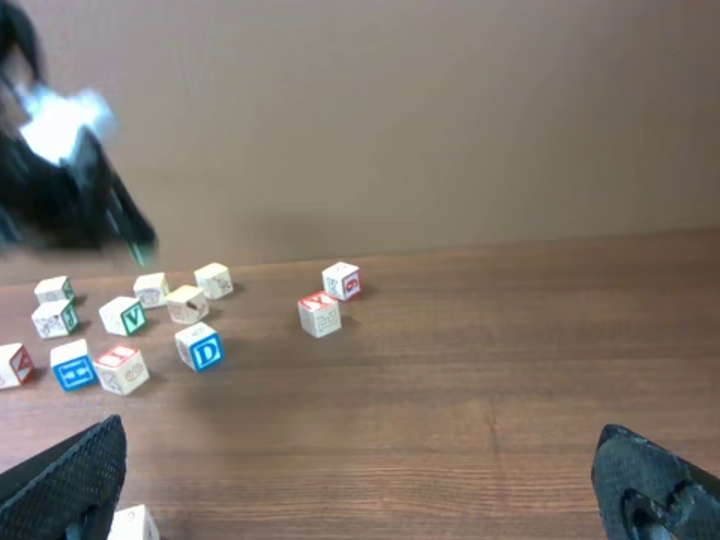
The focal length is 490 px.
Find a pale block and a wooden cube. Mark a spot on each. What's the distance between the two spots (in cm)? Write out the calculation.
Pale block: pixel (320, 312), depth ≈ 46.4 cm
Wooden cube: pixel (2, 366), depth ≈ 44.0 cm
Gap across the image ≈ 29.3 cm
Depth gap = 46.4 − 44.0 = 2.4 cm
Total distance = √(gap across the image² + depth gap²) = √(29.3² + 2.4²) = 29.4 cm
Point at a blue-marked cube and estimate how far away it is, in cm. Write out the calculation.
Location: (200, 339)
Edge pixels: (180, 356), (220, 336)
Apparent size = √((220 − 180)² + (356 − 336)²) = 45 px
Physical size ≈ 4.3 cm
Distance from the camera = focal length × physical size / apparent size = 490 × 4.3 / 45 = 46.8 cm
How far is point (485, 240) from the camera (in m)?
0.623
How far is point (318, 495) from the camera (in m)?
0.305
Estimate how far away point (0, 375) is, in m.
0.444
